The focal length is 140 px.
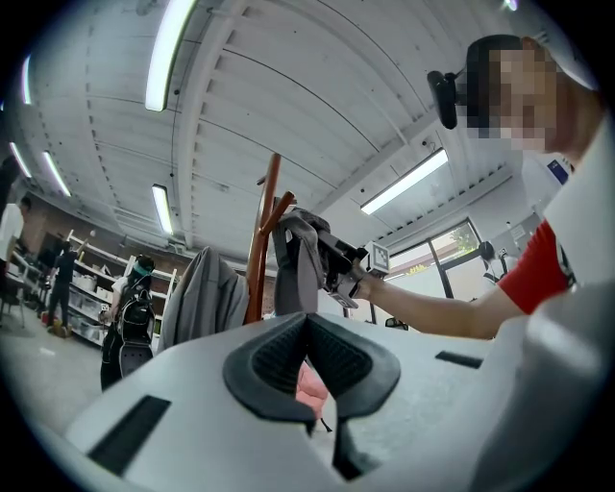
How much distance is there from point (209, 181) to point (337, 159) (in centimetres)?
173.5

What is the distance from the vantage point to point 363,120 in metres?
1.143

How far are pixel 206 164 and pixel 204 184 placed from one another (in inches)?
14.71

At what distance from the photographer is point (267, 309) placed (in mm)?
3704

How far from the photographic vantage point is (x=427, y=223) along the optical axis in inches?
94.51

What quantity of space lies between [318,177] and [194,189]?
1.864 metres

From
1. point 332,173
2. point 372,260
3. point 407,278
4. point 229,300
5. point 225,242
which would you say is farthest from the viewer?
point 225,242

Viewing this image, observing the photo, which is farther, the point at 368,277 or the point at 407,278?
the point at 407,278

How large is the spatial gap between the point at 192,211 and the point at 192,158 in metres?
1.179

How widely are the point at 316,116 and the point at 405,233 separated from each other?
2762mm

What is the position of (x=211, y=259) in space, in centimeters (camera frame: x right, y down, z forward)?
(-13.8, 2.1, 18.7)

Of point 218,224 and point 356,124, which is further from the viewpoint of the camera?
point 218,224

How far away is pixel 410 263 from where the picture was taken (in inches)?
112.10

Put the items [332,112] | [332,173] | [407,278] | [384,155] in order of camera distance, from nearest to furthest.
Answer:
[332,112]
[384,155]
[332,173]
[407,278]

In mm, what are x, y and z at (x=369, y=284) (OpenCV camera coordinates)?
(141, 90, 310)

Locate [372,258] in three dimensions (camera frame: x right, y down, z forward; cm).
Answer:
(13.8, 2.9, 29.4)

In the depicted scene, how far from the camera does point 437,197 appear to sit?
6.577ft

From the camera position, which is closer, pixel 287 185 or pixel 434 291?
pixel 287 185

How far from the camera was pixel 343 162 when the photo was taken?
5.230 feet

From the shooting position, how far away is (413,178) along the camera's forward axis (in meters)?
1.323

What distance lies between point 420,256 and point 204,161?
417.6 cm

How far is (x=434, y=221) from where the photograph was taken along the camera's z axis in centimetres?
229.1

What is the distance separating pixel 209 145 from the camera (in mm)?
1282
